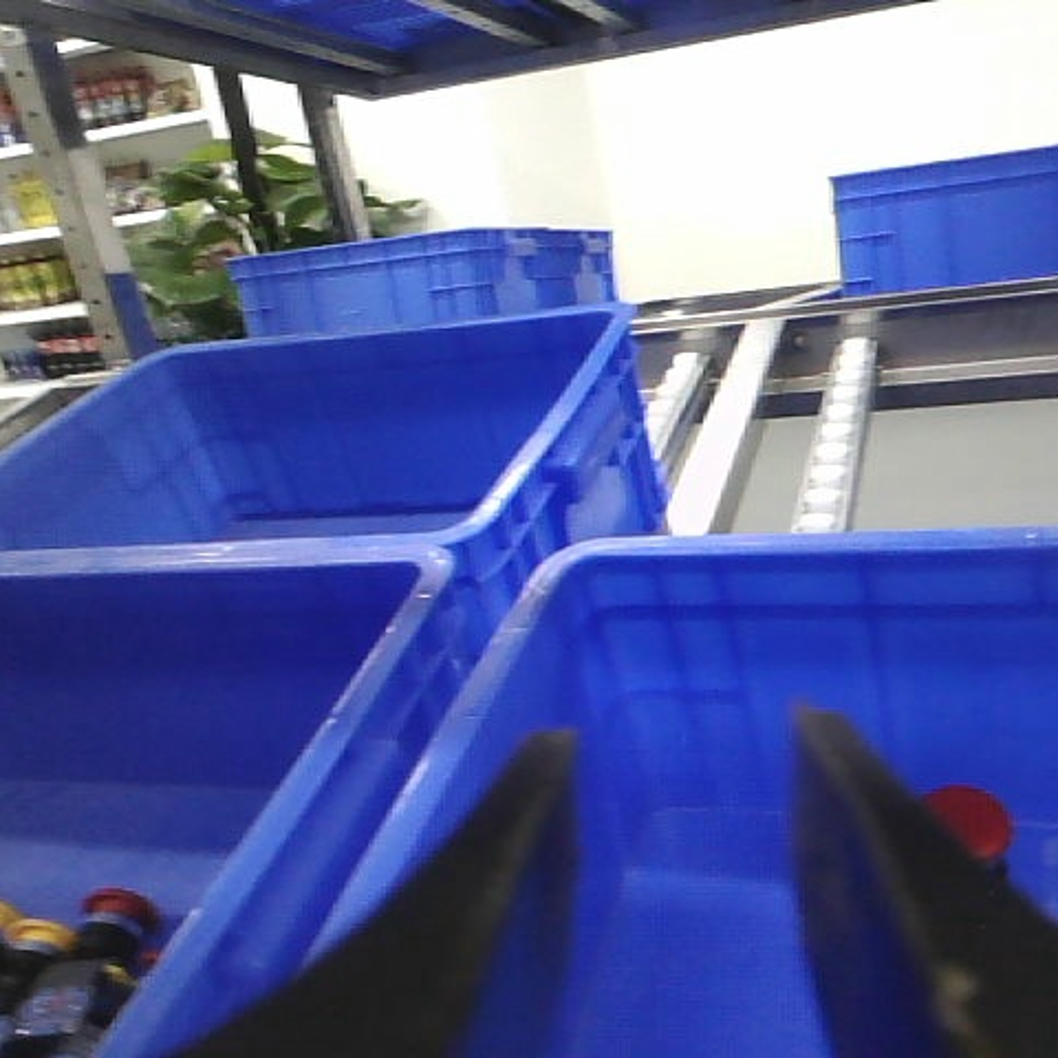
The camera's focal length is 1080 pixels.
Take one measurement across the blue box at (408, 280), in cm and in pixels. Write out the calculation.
Actual size ≈ 66.4 cm
Opposite edges: (240, 301), (610, 256)
Size in pixels = √((610 - 240)² + (301 - 256)²) = 373 px
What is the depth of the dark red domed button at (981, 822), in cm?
41.4
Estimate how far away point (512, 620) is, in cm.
46.3
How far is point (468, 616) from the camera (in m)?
0.527
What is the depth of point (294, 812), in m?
0.389
